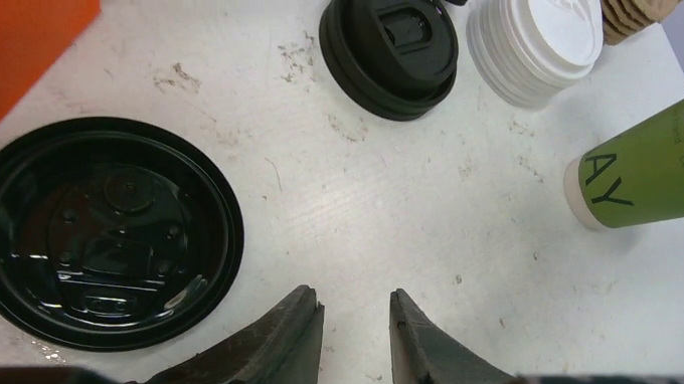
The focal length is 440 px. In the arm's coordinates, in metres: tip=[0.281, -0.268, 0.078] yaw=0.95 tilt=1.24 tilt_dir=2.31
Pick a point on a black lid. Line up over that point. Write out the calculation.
Black lid: pixel (104, 236)
Spot straight below the gripper: (280, 318)
Error right in the picture ≈ -0.078 m
Error up in the picture ≈ 0.024 m
Picture right, in the arm's axes = (cos(yaw), sin(yaw)) = (cos(0.95), sin(0.95)) = (0.582, 0.813)
Picture up, in the arm's axes = (-sin(yaw), cos(yaw)) = (-0.813, 0.582)
Move = error right × picture right + error up × picture up = -0.078 × (0.582, 0.813) + 0.024 × (-0.813, 0.582) = (-0.065, -0.049) m
Goal = tip + move = (0.281, -0.268) + (-0.065, -0.049) = (0.216, -0.317) m
Length of the move = √((-0.065)² + (-0.049)²) = 0.081 m
Already lined up (within 0.02 m)? 0.081 ≥ 0.02, so no
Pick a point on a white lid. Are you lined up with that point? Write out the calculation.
White lid: pixel (568, 24)
Spot straight below the gripper: (280, 318)
Error right in the picture ≈ 0.171 m
Error up in the picture ≈ 0.208 m
Picture right, in the arm's axes = (cos(yaw), sin(yaw)) = (cos(0.95), sin(0.95)) = (0.582, 0.813)
Picture up, in the arm's axes = (-sin(yaw), cos(yaw)) = (-0.813, 0.582)
Move = error right × picture right + error up × picture up = 0.171 × (0.582, 0.813) + 0.208 × (-0.813, 0.582) = (-0.070, 0.260) m
Goal = tip + move = (0.281, -0.268) + (-0.070, 0.260) = (0.211, -0.008) m
Length of the move = √((-0.070)² + 0.260²) = 0.269 m
Lined up (within 0.02 m)? 0.269 ≥ 0.02, so no
